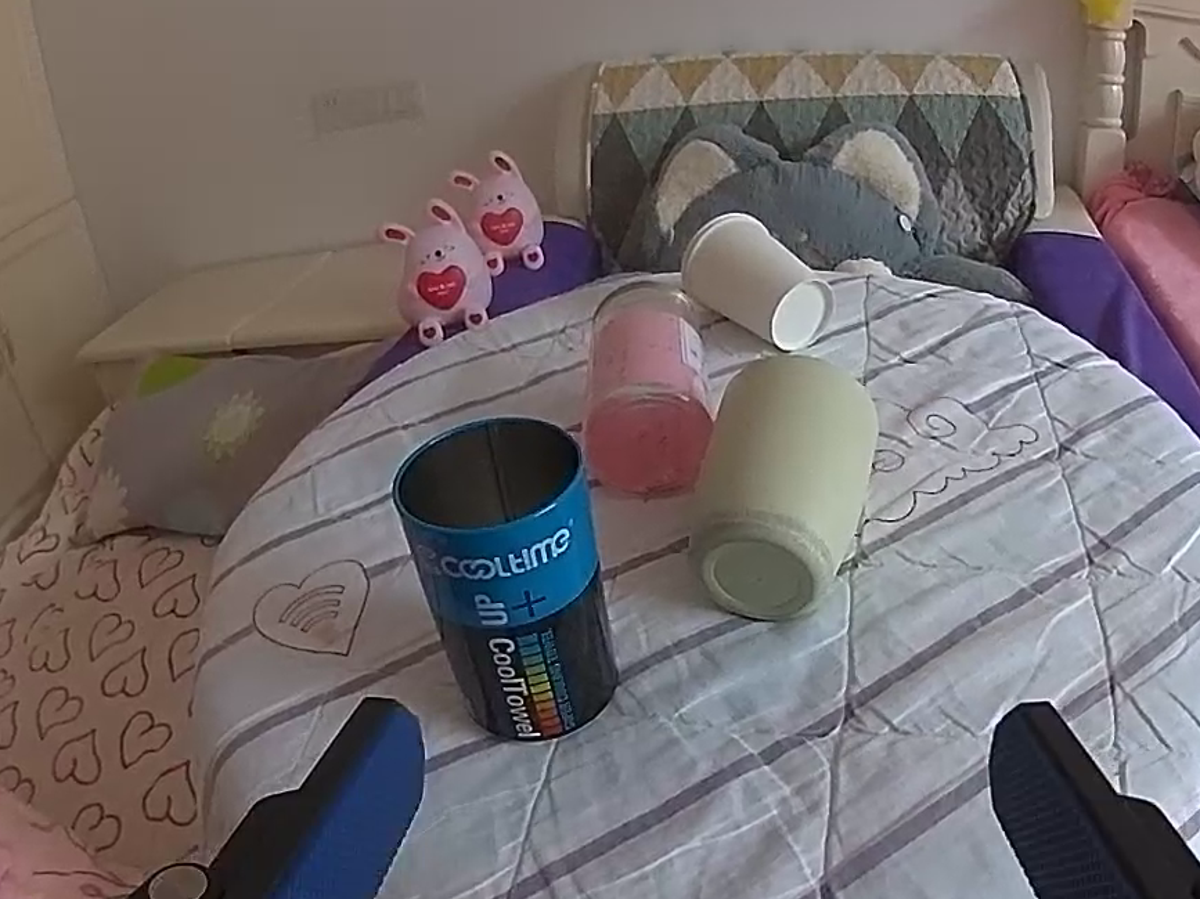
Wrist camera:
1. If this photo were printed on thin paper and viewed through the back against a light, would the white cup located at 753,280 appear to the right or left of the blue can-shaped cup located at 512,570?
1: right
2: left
2
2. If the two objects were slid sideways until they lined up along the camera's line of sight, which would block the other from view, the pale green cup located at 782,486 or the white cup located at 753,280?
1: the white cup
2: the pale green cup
2
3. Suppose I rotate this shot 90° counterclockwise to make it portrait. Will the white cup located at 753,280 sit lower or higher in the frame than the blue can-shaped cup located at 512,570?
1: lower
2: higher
2
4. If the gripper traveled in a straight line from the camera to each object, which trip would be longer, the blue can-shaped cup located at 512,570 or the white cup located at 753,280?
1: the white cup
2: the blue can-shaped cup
1
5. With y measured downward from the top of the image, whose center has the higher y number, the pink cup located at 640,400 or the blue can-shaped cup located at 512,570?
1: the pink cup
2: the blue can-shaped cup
2
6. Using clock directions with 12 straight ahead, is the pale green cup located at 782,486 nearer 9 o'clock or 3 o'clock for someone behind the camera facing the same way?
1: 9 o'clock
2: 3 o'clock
2
